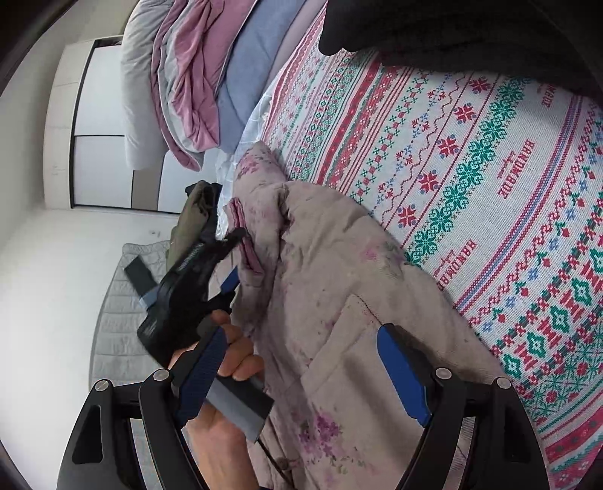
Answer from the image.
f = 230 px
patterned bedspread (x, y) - column 490, row 170
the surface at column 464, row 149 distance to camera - 10.9 cm
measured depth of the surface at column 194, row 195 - 89.9 cm
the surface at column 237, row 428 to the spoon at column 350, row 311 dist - not in frame
